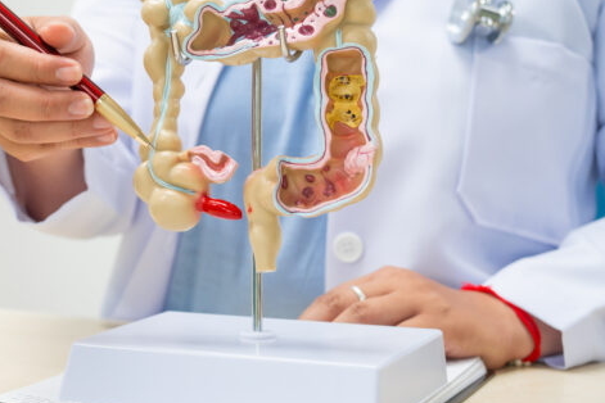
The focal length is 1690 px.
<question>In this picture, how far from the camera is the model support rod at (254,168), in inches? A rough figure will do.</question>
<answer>39in</answer>
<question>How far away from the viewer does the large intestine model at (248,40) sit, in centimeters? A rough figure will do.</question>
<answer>94cm</answer>
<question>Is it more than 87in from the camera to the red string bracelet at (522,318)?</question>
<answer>No</answer>
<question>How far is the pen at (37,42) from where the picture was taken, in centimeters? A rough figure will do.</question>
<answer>103cm</answer>
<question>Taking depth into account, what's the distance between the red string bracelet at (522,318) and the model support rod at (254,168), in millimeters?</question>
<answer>215mm</answer>
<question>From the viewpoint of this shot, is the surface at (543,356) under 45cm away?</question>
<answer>No</answer>
